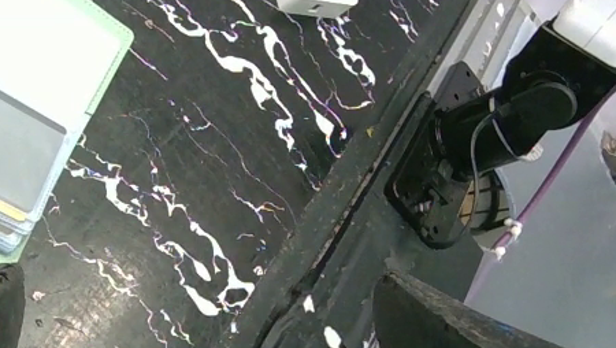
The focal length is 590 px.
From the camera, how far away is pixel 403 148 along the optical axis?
519mm

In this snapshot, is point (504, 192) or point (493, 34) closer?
point (504, 192)

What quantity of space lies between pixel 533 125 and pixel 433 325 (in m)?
0.38

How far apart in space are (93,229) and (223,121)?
12.3 cm

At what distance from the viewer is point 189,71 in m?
0.38

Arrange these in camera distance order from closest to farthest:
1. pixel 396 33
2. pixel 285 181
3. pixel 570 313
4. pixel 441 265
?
pixel 285 181 < pixel 441 265 < pixel 396 33 < pixel 570 313

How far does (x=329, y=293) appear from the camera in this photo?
0.41m

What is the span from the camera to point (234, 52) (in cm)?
41.7

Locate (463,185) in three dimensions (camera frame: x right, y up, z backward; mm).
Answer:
(131, -11, -543)

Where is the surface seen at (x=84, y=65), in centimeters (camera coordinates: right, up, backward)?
(-12.3, 6.0, -31.3)

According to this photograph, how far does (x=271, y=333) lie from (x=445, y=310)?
0.893 ft

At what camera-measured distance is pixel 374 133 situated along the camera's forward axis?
0.50 metres

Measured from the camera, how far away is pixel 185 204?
0.35m

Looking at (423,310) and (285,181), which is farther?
(285,181)

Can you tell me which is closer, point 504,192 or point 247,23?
point 247,23

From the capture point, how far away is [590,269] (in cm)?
67.4

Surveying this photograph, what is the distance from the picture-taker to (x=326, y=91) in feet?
1.55

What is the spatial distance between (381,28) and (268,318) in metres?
0.29

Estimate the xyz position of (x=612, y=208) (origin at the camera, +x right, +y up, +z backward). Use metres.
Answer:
(0.348, -0.042, -0.753)

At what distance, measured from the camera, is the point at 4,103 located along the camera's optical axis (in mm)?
275

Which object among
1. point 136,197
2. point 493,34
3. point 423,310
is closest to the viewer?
point 423,310

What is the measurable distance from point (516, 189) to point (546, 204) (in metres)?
0.05

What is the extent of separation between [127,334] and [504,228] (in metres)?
0.39
